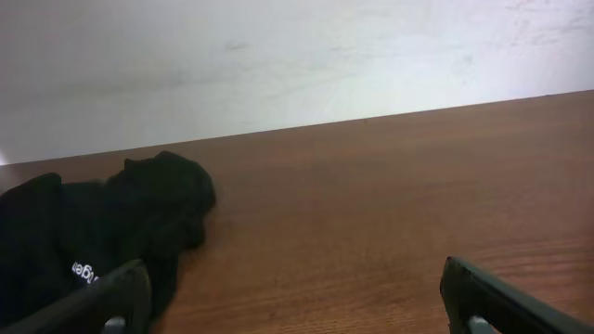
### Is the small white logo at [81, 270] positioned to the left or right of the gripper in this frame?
Left

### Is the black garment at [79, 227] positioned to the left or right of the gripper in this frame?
Left

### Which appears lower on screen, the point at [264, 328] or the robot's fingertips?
The point at [264, 328]

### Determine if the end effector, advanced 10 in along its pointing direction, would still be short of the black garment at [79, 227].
No

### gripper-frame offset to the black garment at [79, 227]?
Left by 197 mm / down by 95 mm / forward by 146 mm

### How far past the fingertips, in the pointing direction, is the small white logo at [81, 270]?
Roughly 120 mm

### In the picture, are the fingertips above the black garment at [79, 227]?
No

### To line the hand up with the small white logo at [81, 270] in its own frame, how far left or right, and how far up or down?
Left by 186 mm / down by 120 mm

